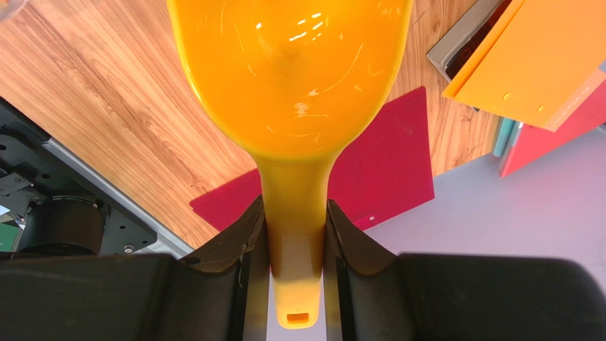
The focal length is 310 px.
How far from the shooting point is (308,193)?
99 mm

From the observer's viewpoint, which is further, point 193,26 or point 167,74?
point 167,74

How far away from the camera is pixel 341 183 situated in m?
0.432

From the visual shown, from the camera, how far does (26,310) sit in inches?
1.24

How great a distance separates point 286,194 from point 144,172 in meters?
0.274

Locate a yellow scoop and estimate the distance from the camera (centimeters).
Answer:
(291, 78), 8.3 centimeters

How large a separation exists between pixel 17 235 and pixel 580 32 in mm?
622

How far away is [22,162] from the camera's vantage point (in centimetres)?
26.8

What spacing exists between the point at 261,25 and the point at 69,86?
241 millimetres

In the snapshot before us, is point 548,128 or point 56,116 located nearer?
point 56,116

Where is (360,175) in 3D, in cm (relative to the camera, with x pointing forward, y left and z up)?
(43.3, -8.6, -0.8)

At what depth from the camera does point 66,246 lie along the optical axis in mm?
268

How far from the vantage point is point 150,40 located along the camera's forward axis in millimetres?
236

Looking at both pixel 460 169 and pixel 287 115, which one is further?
pixel 460 169

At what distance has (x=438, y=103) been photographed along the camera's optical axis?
0.381 metres

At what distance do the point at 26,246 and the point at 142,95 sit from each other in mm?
160

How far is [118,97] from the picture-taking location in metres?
0.260

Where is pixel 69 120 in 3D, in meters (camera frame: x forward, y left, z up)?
(0.261, 0.198, 0.042)
